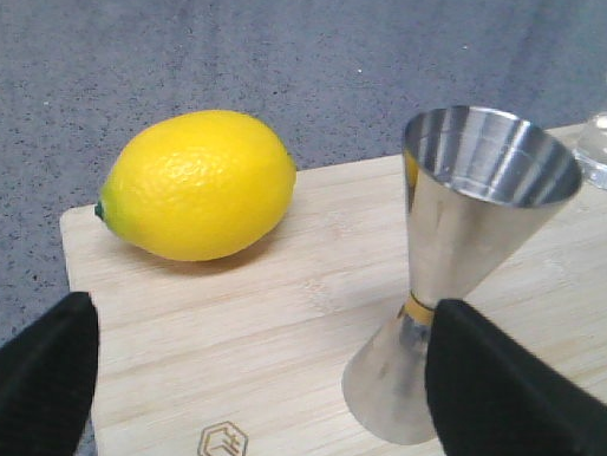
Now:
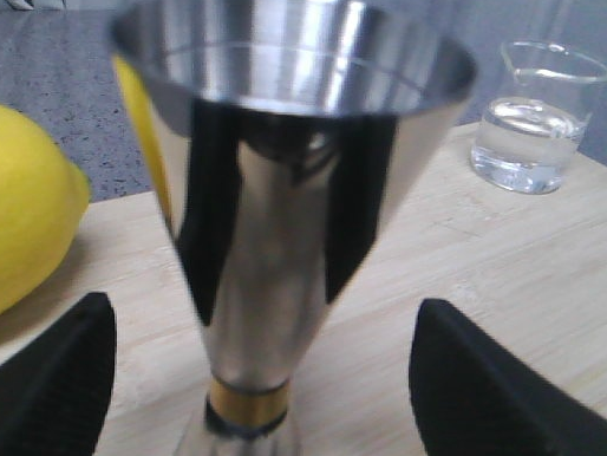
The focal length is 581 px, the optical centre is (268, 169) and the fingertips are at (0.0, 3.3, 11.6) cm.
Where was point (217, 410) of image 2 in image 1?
[410, 314]
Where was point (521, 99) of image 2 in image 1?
out of view
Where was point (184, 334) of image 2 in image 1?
[355, 273]
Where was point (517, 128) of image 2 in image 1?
out of view
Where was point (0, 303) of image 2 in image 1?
[251, 241]
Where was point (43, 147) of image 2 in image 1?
[278, 147]
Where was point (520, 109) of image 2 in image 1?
out of view
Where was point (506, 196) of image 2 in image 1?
[597, 194]
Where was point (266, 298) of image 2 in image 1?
[450, 274]
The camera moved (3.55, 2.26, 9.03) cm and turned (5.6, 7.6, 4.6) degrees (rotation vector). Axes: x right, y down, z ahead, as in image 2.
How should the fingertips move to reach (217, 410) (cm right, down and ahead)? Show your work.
Match in image 1: (410, 314)
Lens distortion: small
Corrected for the turn = (410, 314) rotated by (-5.6, -7.6, -4.6) degrees = (347, 363)
Shift in x = 347 - 217 = 130 px
Pixels from centre = 347 - 268 = 79 px
Depth = (focal length * move right - pixels from centre * move ahead) / shift = (581 * 3.55 - 79 * 9.03) / 130 = (2062.55 - 713.37) / 130 = 1349.18 / 130 = 10.4 cm
Right of the camera = (x - centre x) * depth / focal length = (217 - 268) * 10.4 / 581 = -0.9 cm
Down from the camera = (y - centre y) * depth / focal length = (410 - 169) * 10.4 / 581 = 4.3 cm
From the fingertips = (right, down, depth) - fingertips = (-0.9, 4.3, 10.4) - (0.0, 3.3, 11.6) = (-0.9, 1.0, -1.2) cm
Is that point where the fingertips would close? yes
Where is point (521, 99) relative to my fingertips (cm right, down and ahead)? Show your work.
Match in image 1: out of view, so can't triangulate
Depth by eye ≈ 26.2 cm
Right of the camera = (x - centre x) * depth / focal length = (521 - 268) * 26.2 / 581 = 11.4 cm
Down from the camera = (y - centre y) * depth / focal length = (99 - 169) * 26.2 / 581 = -3.2 cm
From the fingertips = (right, down, depth) - fingertips = (11.4, -3.2, 26.2) - (0.0, 3.3, 11.6) = (11.4, -6.5, 14.6) cm
Is that point where the fingertips would close? no
